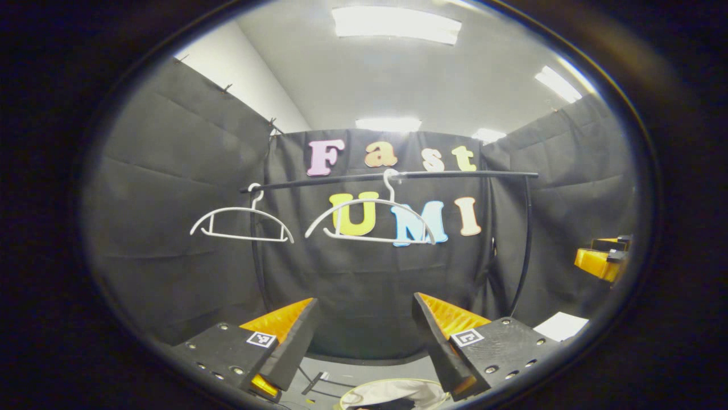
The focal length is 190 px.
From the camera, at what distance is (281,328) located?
81 mm
